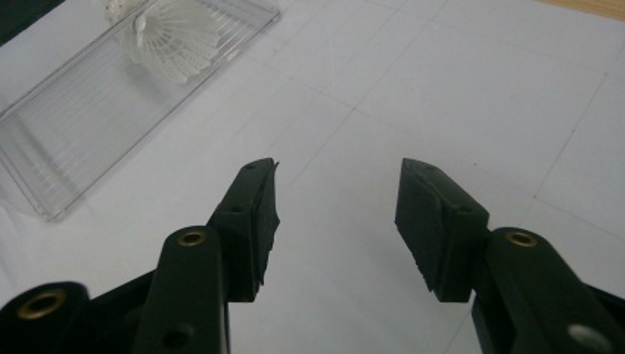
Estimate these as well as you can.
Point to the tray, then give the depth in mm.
(89, 126), 269mm
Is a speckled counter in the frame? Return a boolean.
false
